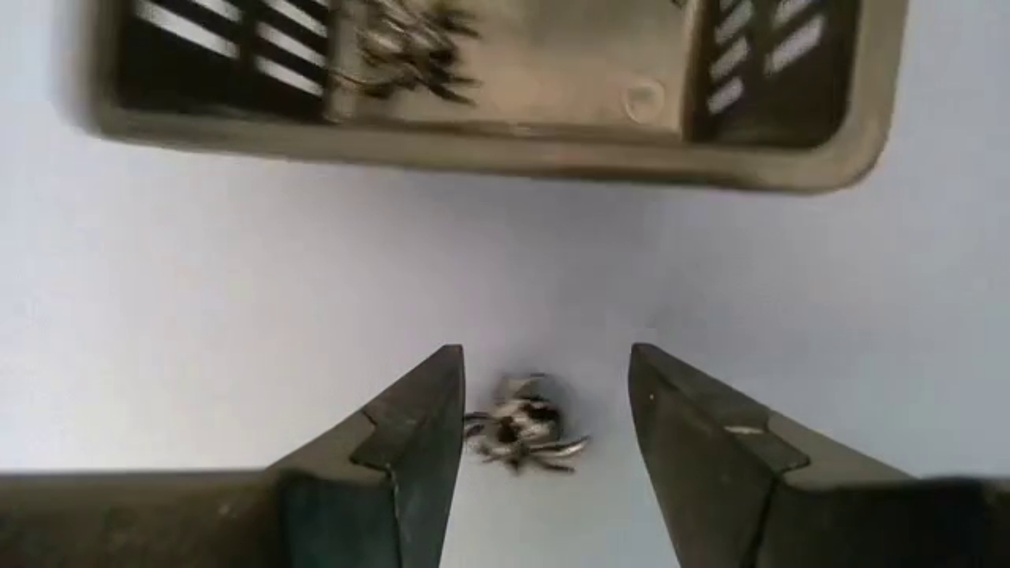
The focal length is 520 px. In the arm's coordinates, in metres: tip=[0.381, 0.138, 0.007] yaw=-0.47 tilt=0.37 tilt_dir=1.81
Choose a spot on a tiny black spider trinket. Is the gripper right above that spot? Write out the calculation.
Tiny black spider trinket: pixel (529, 429)
Going straight down, the gripper lands at: (561, 356)
Offset right in the picture ≈ -0.007 m
Offset up in the picture ≈ -0.018 m
Picture right, in the arm's axes = (cos(yaw), sin(yaw)) = (cos(-0.47), sin(-0.47)) = (0.892, -0.453)
Picture up, in the arm's axes = (-sin(yaw), cos(yaw)) = (0.453, 0.892)
Move = offset right × picture right + offset up × picture up = -0.007 × (0.892, -0.453) + (-0.018) × (0.453, 0.892) = (-0.014, -0.013) m
Target = tip + move = (0.381, 0.138) + (-0.014, -0.013) = (0.367, 0.125) m
Length of the move = √((-0.014)² + (-0.013)²) = 0.019 m
Lined up (within 0.02 m)? 0.019 < 0.02, so yes
